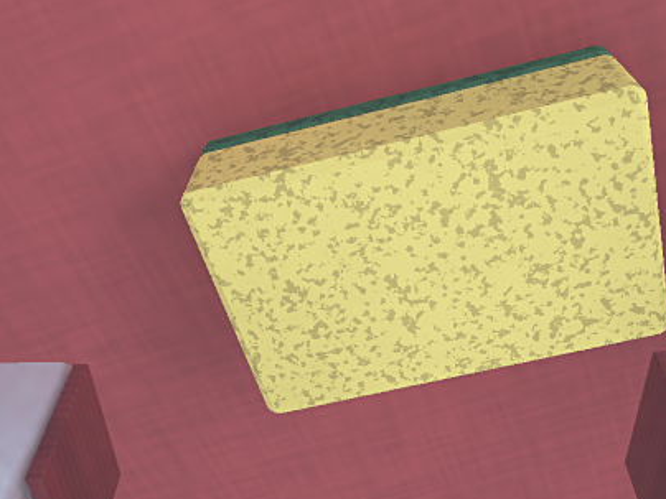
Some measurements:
Input: hey which is further back, the sponge located at (437, 231) or the spot at (480, 402)
Reply in plain English.
Output: The spot at (480, 402) is the more distant one.
Input: hey which is further back, the spot at (638, 320) or the spot at (89, 348)
Reply in plain English.
Output: The spot at (89, 348) is the more distant one.
Input: hey which is further back, the spot at (389, 392) or the spot at (500, 46)
Reply in plain English.
Output: The spot at (389, 392) is the more distant one.
Input: What is the distance between the camera and the spot at (559, 394)? (Unit: cm) Reply in plain English.
Output: Its depth is about 21.9cm.
